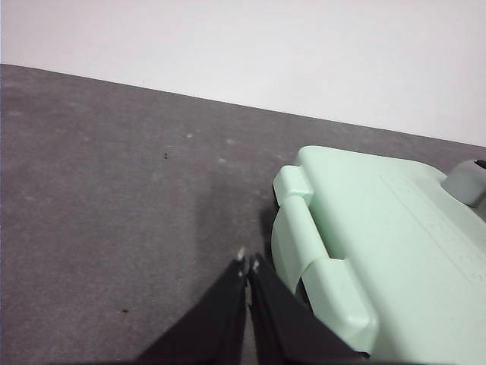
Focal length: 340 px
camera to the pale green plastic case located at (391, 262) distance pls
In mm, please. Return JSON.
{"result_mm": 213}
